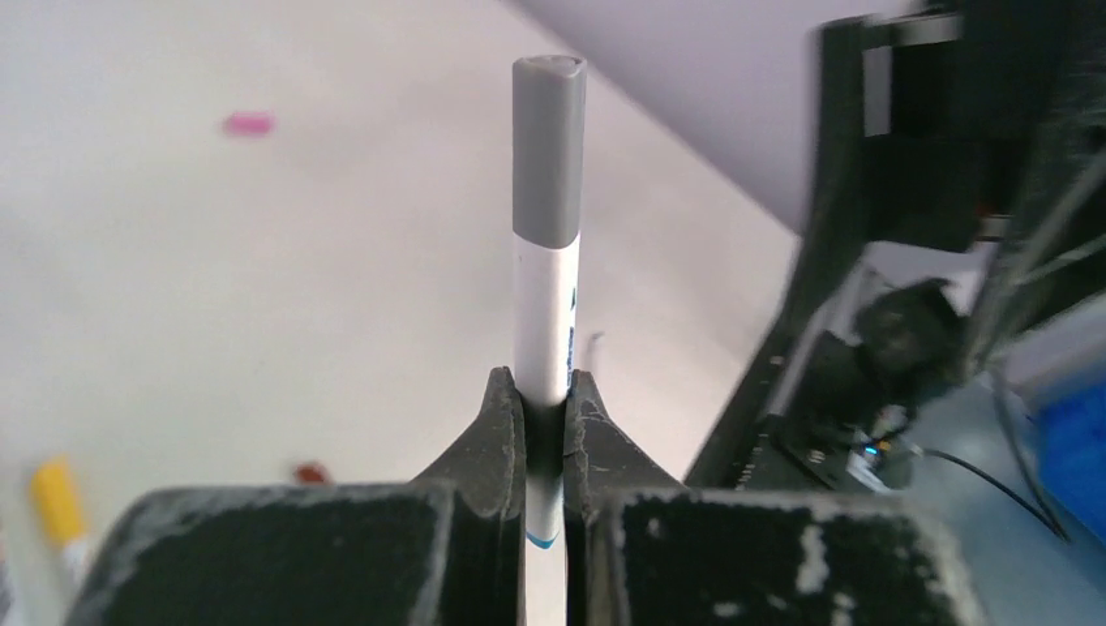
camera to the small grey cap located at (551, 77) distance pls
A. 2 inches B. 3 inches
B
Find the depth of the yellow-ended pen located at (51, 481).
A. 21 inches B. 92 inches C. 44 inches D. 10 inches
D
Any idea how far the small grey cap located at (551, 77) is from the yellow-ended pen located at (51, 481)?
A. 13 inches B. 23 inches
A
